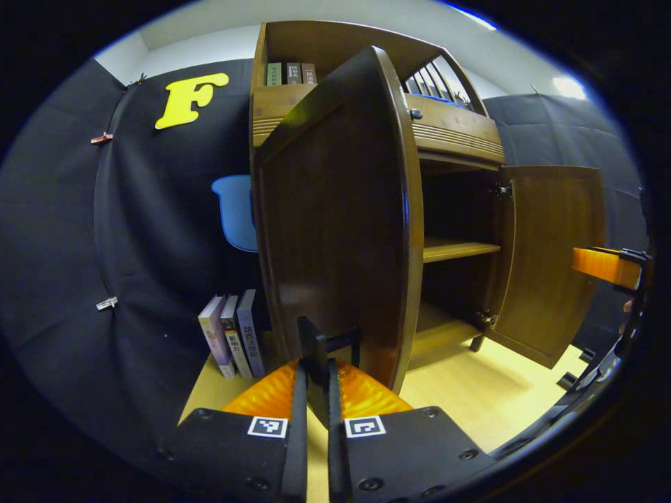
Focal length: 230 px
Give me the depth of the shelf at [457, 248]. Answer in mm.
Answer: 470
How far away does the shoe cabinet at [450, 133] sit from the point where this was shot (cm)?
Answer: 34.8
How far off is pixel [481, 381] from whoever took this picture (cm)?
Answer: 42.9
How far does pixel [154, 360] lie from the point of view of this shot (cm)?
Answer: 61.2
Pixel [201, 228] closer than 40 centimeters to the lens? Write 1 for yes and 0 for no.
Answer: 0
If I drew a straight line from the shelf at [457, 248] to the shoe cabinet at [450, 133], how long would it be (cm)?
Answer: 29.1
